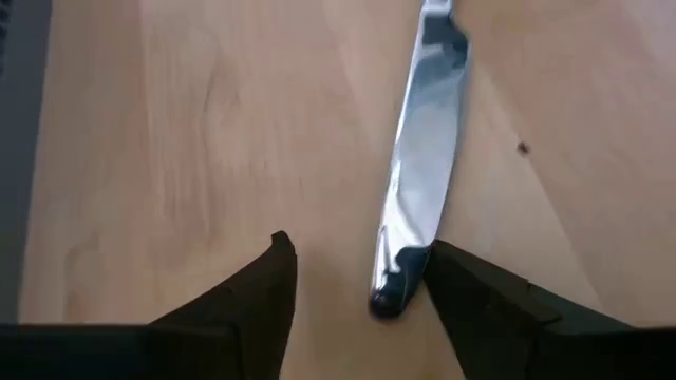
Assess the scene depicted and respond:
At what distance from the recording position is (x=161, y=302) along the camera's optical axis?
106mm

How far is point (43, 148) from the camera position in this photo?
13.0 centimetres

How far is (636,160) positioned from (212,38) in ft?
0.446

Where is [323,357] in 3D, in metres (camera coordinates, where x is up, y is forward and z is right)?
(-0.044, 0.093, -0.005)

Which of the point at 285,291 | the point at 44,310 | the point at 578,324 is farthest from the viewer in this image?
the point at 44,310

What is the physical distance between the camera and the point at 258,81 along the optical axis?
4.55 inches

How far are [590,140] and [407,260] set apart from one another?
0.189ft

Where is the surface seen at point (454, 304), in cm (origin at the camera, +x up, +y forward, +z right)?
(-2.8, 8.6, 2.9)

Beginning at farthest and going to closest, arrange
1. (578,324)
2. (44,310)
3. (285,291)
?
(44,310), (285,291), (578,324)

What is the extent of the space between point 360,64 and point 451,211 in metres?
0.054

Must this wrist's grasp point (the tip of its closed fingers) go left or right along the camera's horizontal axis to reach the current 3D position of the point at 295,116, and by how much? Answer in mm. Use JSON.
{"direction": "left", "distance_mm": 25}

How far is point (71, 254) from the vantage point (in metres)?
0.117

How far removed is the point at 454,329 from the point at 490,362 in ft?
0.038

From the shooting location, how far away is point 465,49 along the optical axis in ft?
0.331

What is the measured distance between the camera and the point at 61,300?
0.114 m

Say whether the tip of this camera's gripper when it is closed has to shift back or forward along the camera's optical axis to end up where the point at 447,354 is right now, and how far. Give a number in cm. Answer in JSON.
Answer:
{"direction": "back", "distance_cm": 2.3}

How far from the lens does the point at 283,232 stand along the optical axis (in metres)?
0.103

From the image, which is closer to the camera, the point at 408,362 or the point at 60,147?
the point at 408,362

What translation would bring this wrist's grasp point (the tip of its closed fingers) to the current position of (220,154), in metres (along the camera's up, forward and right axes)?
(0.032, 0.003, -0.050)

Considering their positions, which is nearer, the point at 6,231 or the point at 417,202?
the point at 417,202

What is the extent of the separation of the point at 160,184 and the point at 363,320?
0.265ft

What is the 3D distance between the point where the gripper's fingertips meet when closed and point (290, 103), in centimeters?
5.5

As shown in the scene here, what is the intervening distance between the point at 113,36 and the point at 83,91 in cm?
2.5

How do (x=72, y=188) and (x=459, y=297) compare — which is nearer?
(x=459, y=297)

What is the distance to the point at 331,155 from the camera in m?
0.105

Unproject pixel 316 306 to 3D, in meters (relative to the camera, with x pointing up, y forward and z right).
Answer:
(-0.032, 0.096, -0.007)

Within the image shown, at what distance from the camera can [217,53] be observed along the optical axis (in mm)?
122
